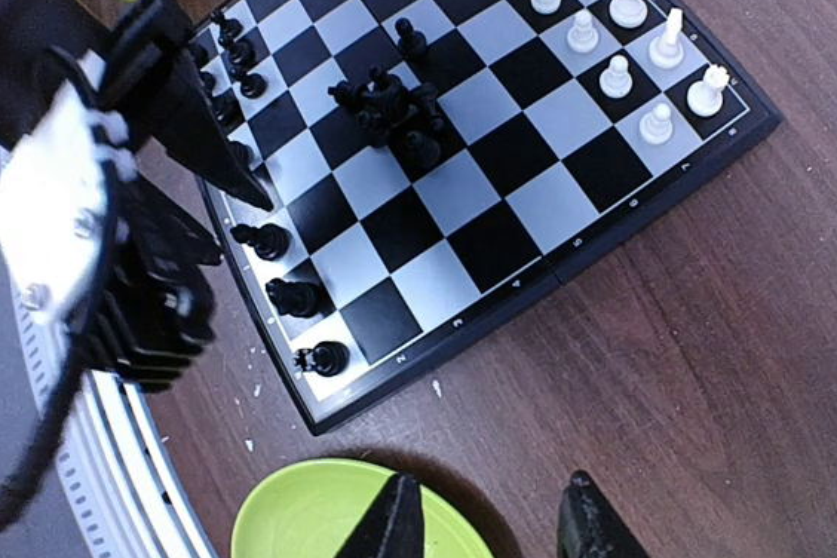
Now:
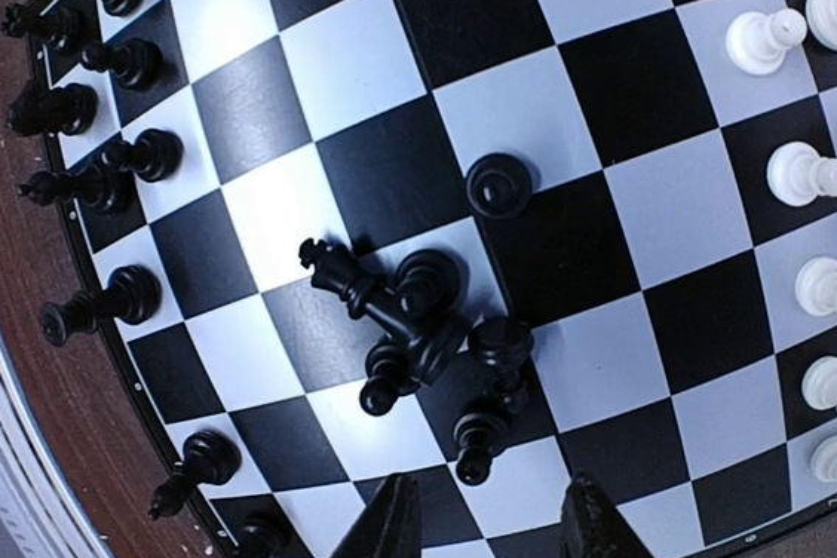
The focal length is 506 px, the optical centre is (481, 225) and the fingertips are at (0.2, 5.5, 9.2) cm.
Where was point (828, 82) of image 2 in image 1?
out of view
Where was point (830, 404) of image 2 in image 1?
[626, 91]
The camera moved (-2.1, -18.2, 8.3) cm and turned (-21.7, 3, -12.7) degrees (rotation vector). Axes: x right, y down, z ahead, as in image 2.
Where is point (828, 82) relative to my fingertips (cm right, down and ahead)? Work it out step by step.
Same point in image 1: out of view, so can't triangulate
Depth ≈ 10.7 cm
Right of the camera ≈ 9.1 cm
Down from the camera ≈ -3.7 cm
From the fingertips = (right, down, depth) - fingertips = (9.1, -3.7, 10.7) - (0.2, 5.5, 9.2) = (8.9, -9.2, 1.5) cm
Would closing now pinch that exact spot? no
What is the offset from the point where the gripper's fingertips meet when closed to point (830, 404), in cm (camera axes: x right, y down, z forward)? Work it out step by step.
Same point in image 1: (626, 91)
Lens distortion: too large to triangulate
Depth ≈ 11.0 cm
Right of the camera ≈ 9.6 cm
Down from the camera ≈ 4.9 cm
From the fingertips = (right, down, depth) - fingertips = (9.6, 4.9, 11.0) - (0.2, 5.5, 9.2) = (9.4, -0.6, 1.8) cm
Would closing now pinch that exact spot? no
